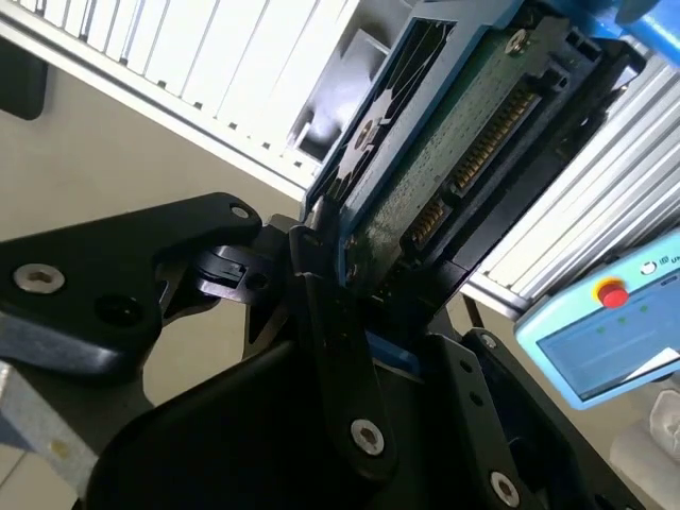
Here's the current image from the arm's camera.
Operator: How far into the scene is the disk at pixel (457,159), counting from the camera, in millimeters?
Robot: 98 millimeters, roughly.
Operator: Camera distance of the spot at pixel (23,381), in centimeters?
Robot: The depth is 6.0 centimeters.
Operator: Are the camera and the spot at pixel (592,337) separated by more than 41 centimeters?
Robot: Yes.
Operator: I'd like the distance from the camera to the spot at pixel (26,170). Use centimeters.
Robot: It's about 144.9 centimeters away.
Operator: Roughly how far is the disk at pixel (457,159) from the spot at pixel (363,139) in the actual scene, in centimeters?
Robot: About 6.9 centimeters, straight-line.
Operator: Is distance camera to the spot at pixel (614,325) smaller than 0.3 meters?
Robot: No.
